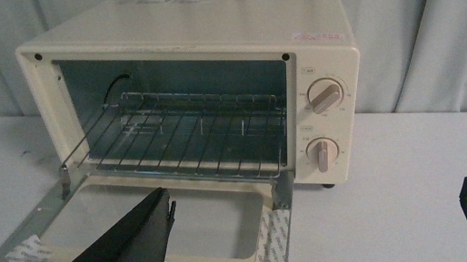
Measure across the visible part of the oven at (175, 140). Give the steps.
True span: about 35.3 cm
Endpoints: (47, 128), (349, 157)
Span in pixels = sqrt((349 - 47)^2 + (157 - 128)^2) = 303 px
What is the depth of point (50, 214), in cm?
43.5
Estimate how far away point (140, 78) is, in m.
0.573
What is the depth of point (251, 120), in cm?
52.9
